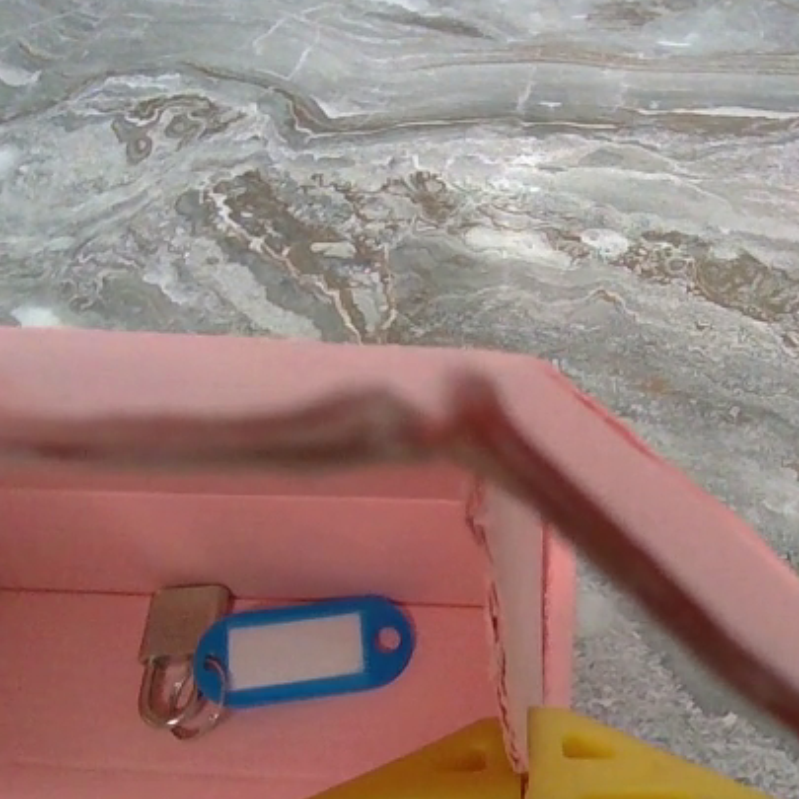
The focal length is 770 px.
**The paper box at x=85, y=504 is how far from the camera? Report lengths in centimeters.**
14.7 cm

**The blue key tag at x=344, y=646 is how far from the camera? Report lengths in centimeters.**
16.4 cm

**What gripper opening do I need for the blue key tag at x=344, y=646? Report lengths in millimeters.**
19 mm

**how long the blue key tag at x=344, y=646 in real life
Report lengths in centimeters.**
4.6 cm

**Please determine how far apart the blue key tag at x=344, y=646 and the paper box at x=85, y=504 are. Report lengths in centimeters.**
5.8 cm

